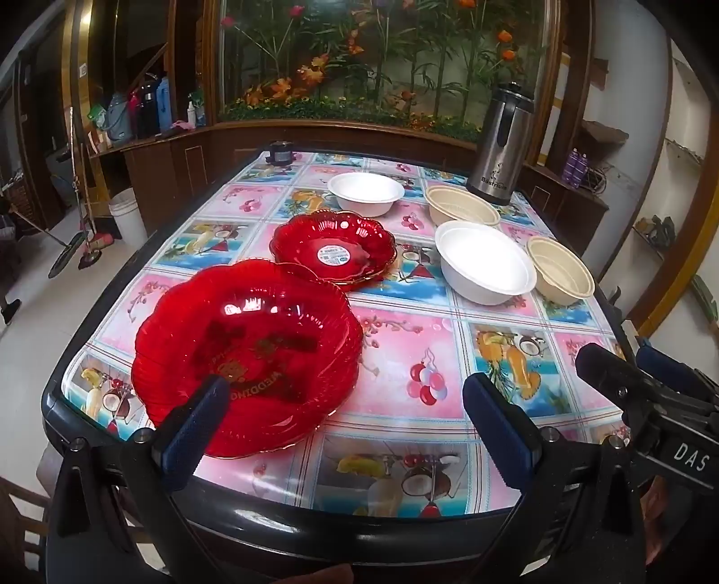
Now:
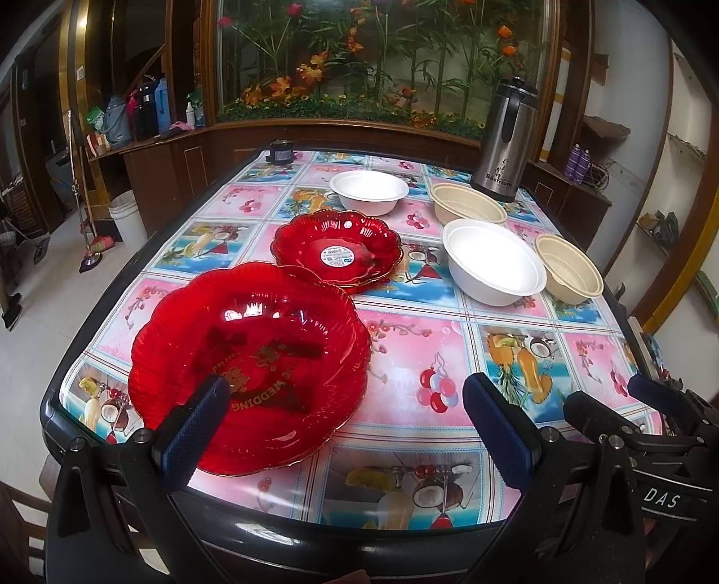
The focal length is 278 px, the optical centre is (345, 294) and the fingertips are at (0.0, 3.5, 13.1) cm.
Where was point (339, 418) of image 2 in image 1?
[331, 406]
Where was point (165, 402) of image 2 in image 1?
[166, 389]
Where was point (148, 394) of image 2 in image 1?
[150, 382]
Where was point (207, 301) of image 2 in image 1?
[208, 295]
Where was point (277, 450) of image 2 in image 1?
[272, 436]
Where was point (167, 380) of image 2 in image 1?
[168, 370]
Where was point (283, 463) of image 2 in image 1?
[278, 447]
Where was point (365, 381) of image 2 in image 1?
[357, 373]
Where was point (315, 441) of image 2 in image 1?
[308, 426]
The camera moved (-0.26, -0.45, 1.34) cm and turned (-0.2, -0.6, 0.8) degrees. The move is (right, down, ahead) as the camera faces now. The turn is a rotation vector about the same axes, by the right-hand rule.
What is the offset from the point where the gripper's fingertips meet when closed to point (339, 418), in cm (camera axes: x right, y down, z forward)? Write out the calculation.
Match in image 1: (331, 406)
Lens distortion: too large to triangulate
Depth ≈ 17.2 cm
Right of the camera ≈ -0.4 cm
Down from the camera ≈ 8.2 cm
Offset = (right, down, depth) - fingertips = (-0.4, 8.2, 17.2) - (0.0, 3.5, 13.1) = (-0.4, 4.7, 4.1) cm
Between the fingers? no
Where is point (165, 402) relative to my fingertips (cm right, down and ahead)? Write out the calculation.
Match in image 1: (166, 389)
Lens distortion: too large to triangulate
Depth ≈ 18.3 cm
Right of the camera ≈ -15.0 cm
Down from the camera ≈ 9.0 cm
Offset = (right, down, depth) - fingertips = (-15.0, 9.0, 18.3) - (0.0, 3.5, 13.1) = (-15.0, 5.5, 5.2) cm
Between the fingers? no
